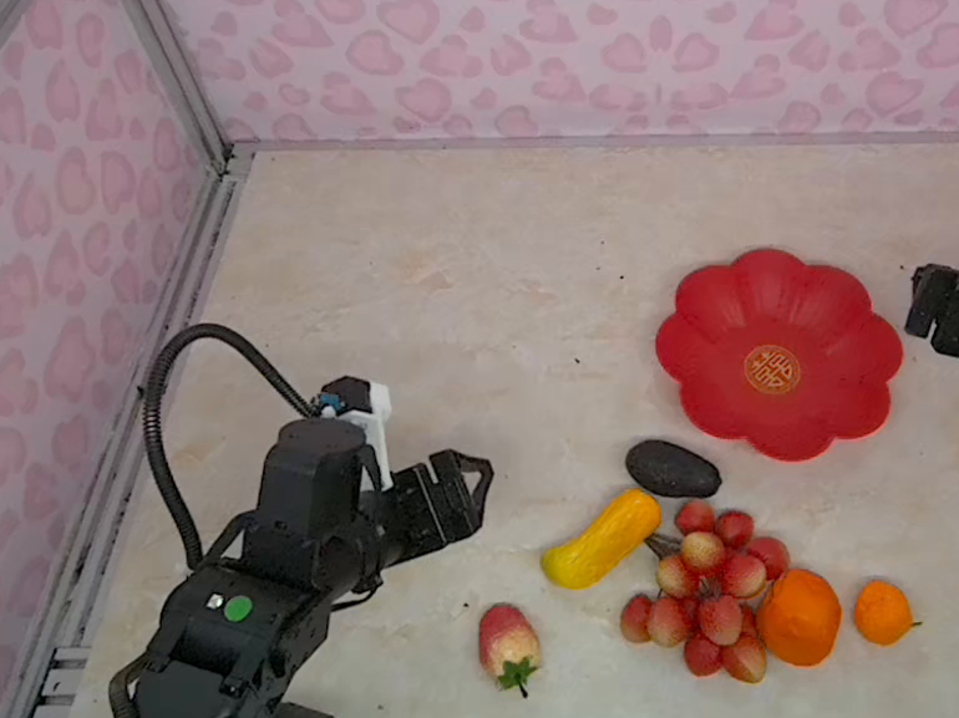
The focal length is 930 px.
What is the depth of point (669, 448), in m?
0.92
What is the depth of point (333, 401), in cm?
71.5
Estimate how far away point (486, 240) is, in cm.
113.6
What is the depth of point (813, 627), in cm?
78.3
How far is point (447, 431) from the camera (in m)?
0.97
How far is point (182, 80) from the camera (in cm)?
116.1
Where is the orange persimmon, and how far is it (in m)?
(800, 614), 0.792 m
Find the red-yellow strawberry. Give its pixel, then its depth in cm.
(510, 643), 79.2 cm
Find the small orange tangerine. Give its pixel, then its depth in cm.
(882, 610), 81.1 cm
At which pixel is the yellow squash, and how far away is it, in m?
(574, 563), 0.841 m
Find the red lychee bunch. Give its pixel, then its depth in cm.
(716, 576), 79.6 cm
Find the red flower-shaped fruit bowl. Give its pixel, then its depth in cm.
(785, 357), 102.3 cm
